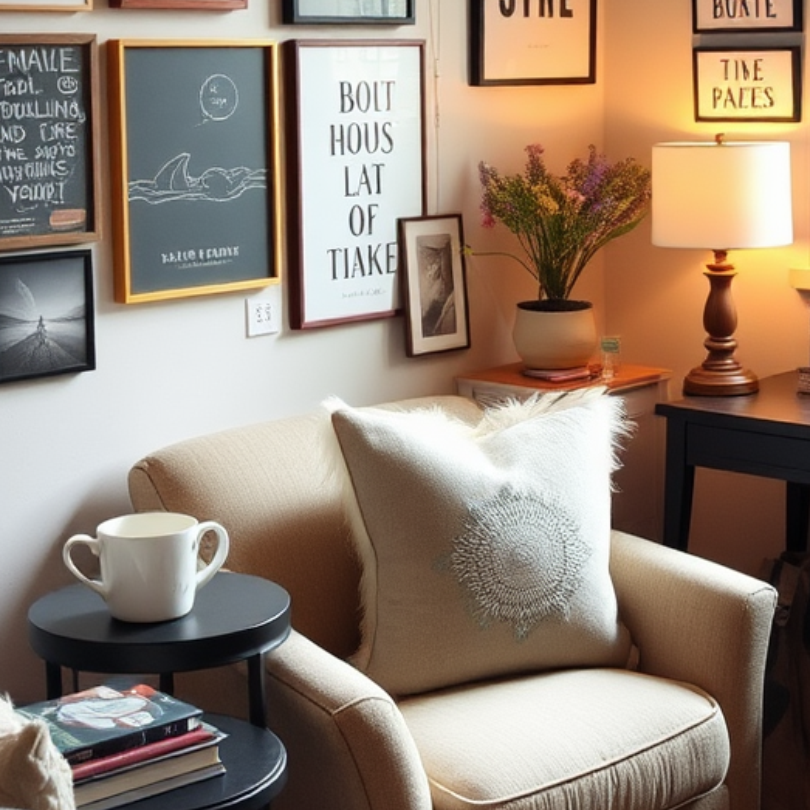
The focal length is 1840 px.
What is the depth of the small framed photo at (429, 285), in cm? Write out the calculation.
Edges: (428, 215), (437, 352)
Actual span ≈ 26.7 cm
Span in the image = √((437 − 428)² + (352 − 215)²) = 137 px
Distance = focal length × actual span ÷ span in the image = 1840 × 26.7 ÷ 137 = 358.6 cm
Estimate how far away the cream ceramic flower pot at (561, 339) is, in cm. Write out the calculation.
Edges: (513, 339), (597, 339)
Actual span ≈ 16.4 cm
Span in the image = 597 − 513 = 84 px
Distance = focal length × actual span ÷ span in the image = 1840 × 16.4 ÷ 84 = 359.2 cm
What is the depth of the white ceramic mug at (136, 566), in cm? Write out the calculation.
Edges: (64, 563), (229, 540)
Actual span ≈ 22.0 cm
Span in the image = √((229 − 64)² + (563 − 540)²) = 167 px
Distance = focal length × actual span ÷ span in the image = 1840 × 22.0 ÷ 167 = 242.4 cm
